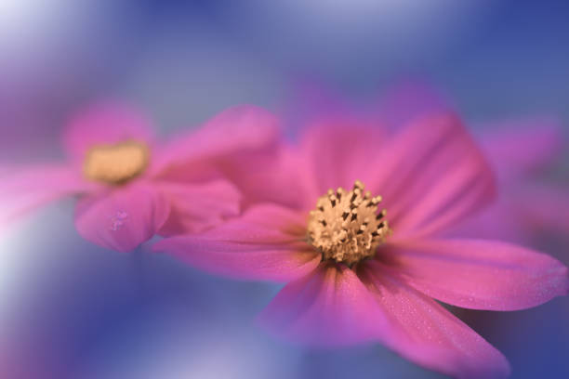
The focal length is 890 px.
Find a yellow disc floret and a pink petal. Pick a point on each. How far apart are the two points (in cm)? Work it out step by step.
Yellow disc floret: pixel (347, 225), depth ≈ 15.8 cm
Pink petal: pixel (250, 245), depth ≈ 15.2 cm
Difference across the image ≈ 1.7 cm
Depth difference = 15.8 - 15.2 = 0.6 cm
Total distance = √(difference across the image² + depth difference²) = √(1.7² + 0.6²) = 1.8 cm
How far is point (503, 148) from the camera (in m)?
0.229
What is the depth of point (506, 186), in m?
0.216
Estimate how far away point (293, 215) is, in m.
0.169
